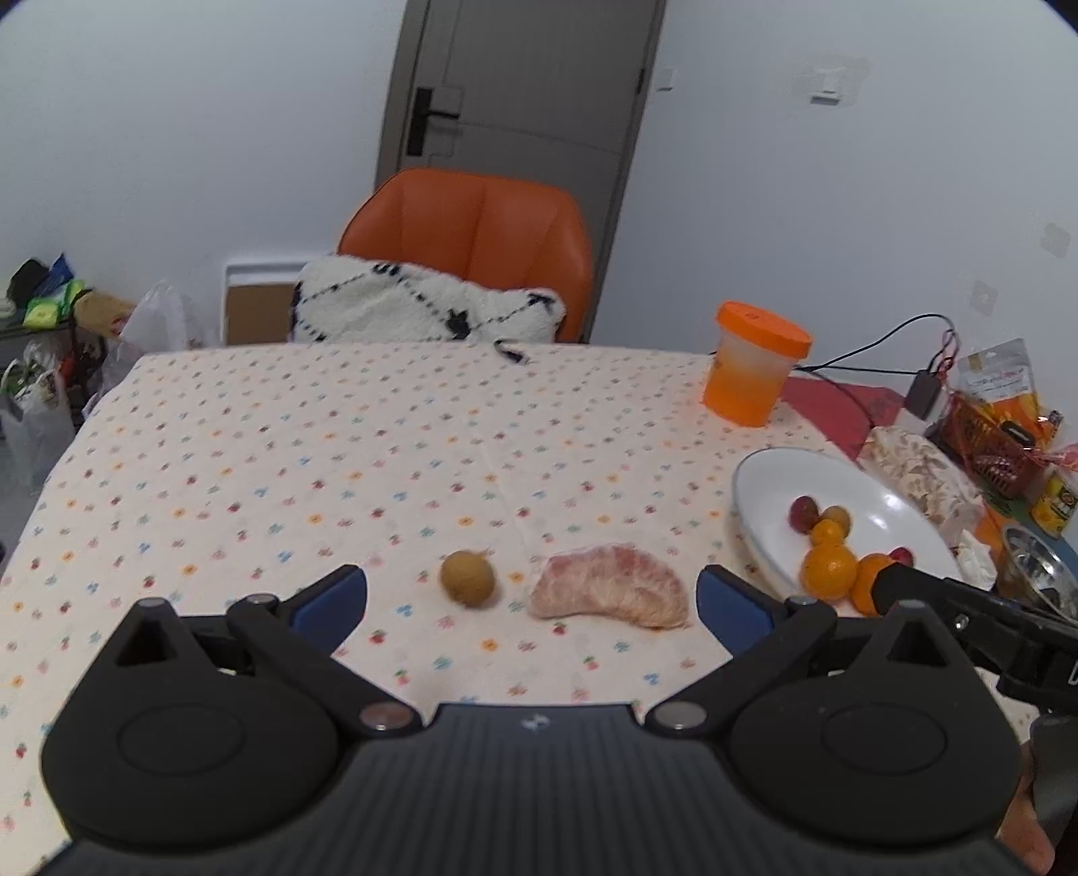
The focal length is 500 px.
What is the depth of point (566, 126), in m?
1.425
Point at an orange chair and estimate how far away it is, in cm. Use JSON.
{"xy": [471, 250], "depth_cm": 88.8}
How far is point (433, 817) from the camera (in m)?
0.042
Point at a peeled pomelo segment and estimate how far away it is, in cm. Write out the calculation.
Position in the image: (610, 597)
Endpoints: (608, 617), (615, 544)
Size in pixels = √((615 - 608)² + (617 - 544)²) = 73 px
Physical size ≈ 3.8 cm
Depth = focal length × physical size / size in pixels = 500 × 3.8 / 73 = 26.0 cm
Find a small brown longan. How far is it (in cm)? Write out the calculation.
Position in the image: (467, 580)
Endpoints: (455, 552), (483, 607)
Size in pixels = √((483 - 455)² + (607 - 552)²) = 62 px
Physical size ≈ 3.0 cm
Depth = focal length × physical size / size in pixels = 500 × 3.0 / 62 = 24.2 cm
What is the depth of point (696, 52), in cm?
114.7
